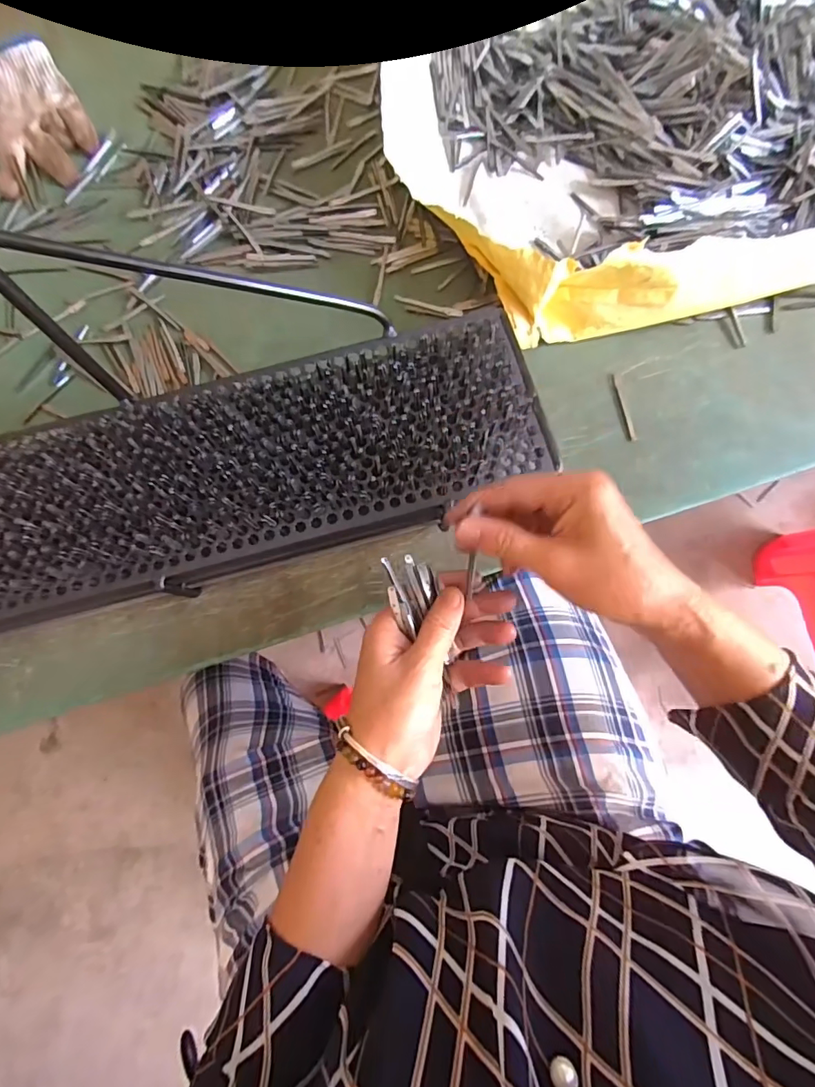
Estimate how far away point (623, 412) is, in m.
0.427
